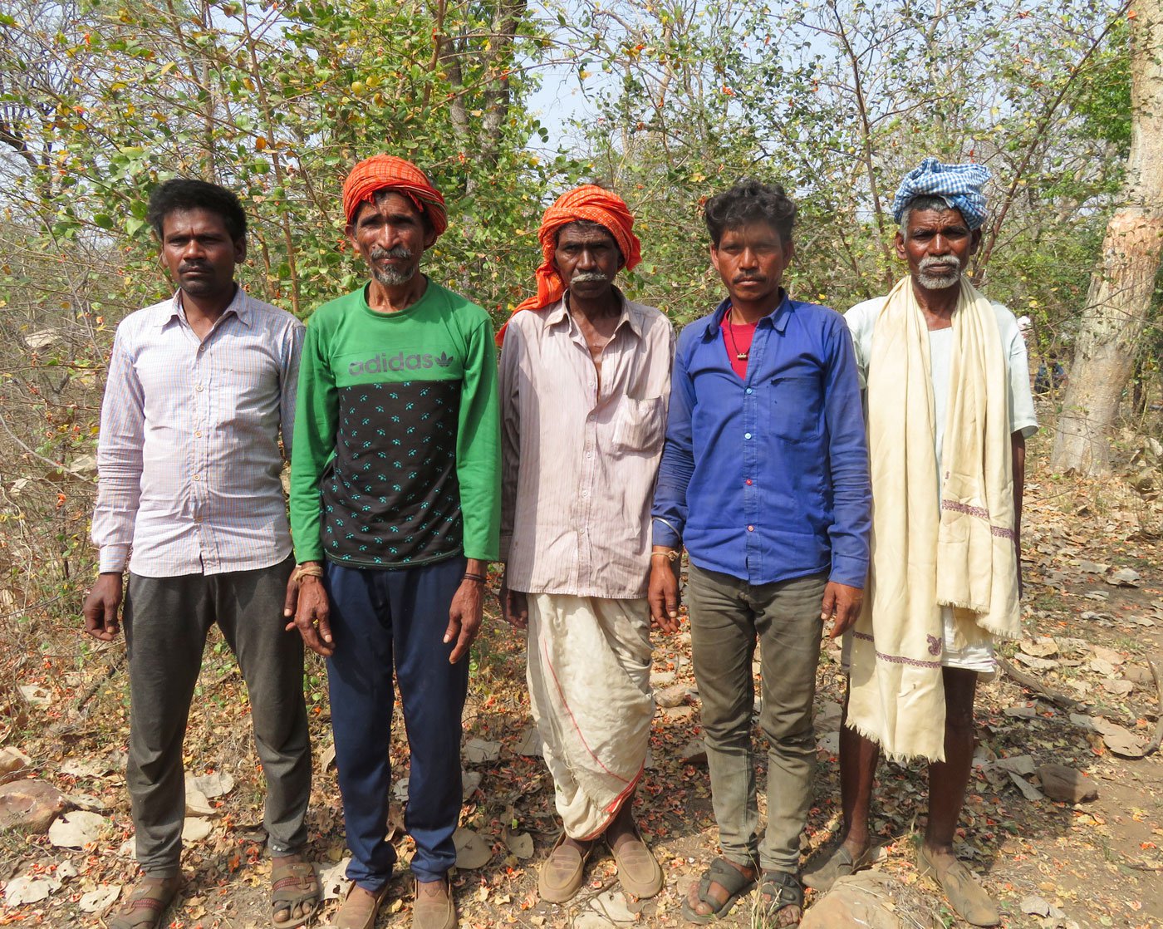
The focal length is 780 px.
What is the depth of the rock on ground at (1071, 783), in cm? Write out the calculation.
Endpoints: (1038, 778), (1097, 788)
True size: about 24.2 cm
Apparent size = sqrt((1097 - 1038)^2 + (788 - 778)^2) = 60 px
Distance from the camera = focal length * true size / apparent size = 780 * 24.2 / 60 = 314.6 cm
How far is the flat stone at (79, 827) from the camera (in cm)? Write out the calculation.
Endpoints: (48, 829), (103, 828)
True size: about 21.1 cm
Apparent size = sqrt((103 - 48)^2 + (829 - 828)^2) = 55 px
Distance from the camera = focal length * true size / apparent size = 780 * 21.1 / 55 = 299.2 cm
